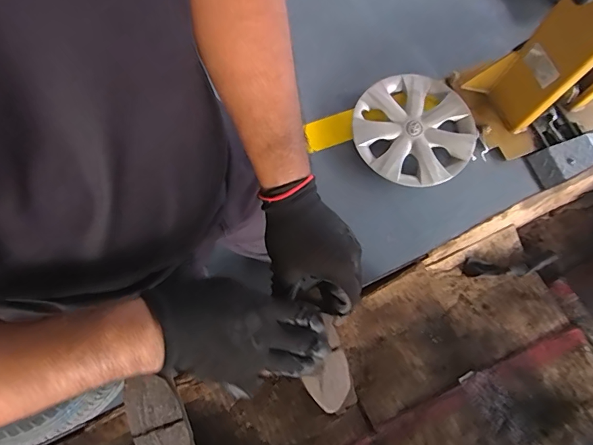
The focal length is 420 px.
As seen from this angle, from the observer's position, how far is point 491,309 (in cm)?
51.1

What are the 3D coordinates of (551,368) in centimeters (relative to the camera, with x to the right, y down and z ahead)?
(29.1, 16.7, 49.7)

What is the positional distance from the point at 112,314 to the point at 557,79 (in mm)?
1426

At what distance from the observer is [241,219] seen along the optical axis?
649 millimetres

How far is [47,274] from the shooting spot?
331 millimetres

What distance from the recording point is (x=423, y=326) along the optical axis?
502 millimetres

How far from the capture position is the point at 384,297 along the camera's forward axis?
1.647 ft

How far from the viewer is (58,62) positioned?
0.200m

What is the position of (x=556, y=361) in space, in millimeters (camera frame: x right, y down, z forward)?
(298, 160, 499)

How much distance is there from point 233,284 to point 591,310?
17.08 inches

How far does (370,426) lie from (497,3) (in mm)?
1787

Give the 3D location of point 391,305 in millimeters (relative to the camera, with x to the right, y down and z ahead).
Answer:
(111, 98, 501)

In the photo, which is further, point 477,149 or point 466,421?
point 477,149

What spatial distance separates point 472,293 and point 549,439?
0.559 ft

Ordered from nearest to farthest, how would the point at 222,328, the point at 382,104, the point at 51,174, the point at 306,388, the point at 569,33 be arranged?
the point at 51,174, the point at 222,328, the point at 306,388, the point at 569,33, the point at 382,104

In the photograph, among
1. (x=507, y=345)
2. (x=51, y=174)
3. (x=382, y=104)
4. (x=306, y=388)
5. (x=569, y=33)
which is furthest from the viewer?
(x=382, y=104)

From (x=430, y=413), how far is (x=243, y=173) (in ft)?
1.262

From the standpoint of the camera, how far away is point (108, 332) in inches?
12.29

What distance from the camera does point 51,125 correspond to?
0.720 ft

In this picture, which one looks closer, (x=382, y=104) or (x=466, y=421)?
(x=466, y=421)

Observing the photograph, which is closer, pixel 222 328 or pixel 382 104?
pixel 222 328

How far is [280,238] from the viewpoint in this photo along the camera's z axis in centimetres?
41.7

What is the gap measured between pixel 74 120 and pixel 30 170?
37 millimetres
